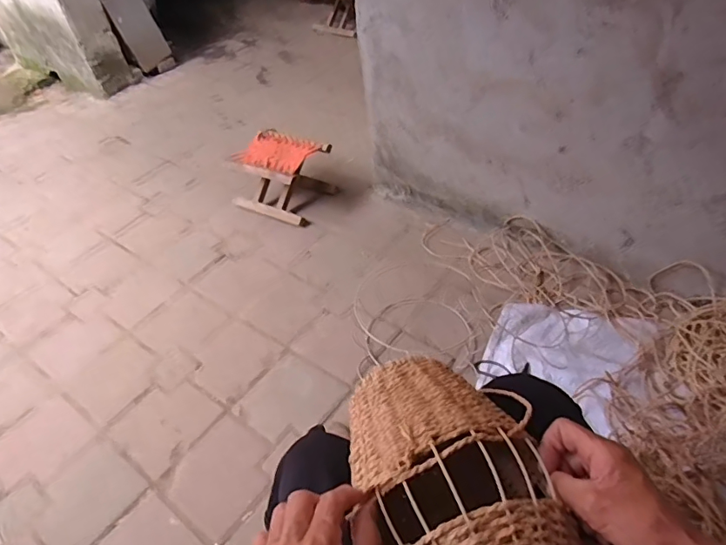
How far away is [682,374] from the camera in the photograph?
1.074m

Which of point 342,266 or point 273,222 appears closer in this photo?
point 342,266

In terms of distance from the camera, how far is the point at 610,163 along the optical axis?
1139mm

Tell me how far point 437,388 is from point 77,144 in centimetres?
224.4

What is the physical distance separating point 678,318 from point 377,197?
3.021 ft

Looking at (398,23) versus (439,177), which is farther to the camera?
(439,177)

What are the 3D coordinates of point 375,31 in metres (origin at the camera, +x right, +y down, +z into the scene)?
(0.032, -0.615, 1.260)

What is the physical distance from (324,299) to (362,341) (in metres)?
0.233

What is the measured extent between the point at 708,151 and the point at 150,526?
1329 mm

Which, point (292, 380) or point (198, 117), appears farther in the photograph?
point (198, 117)

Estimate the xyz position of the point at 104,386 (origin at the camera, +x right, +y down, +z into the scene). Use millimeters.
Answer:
(-631, 279, 1186)

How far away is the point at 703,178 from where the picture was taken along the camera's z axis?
1046 mm

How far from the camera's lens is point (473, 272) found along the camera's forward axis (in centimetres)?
138.4

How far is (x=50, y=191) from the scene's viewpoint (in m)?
1.889

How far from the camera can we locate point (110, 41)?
7.843 ft

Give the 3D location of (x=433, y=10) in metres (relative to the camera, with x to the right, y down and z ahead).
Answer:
(0.160, -0.601, 1.132)

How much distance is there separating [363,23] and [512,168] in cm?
53.9

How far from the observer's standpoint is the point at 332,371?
3.724 feet

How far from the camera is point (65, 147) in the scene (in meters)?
2.132

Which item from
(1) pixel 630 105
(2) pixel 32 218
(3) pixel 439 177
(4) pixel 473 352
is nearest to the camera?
(1) pixel 630 105

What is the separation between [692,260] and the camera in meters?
1.167

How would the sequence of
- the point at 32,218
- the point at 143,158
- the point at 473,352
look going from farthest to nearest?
the point at 143,158
the point at 32,218
the point at 473,352

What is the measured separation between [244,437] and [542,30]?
1.066m
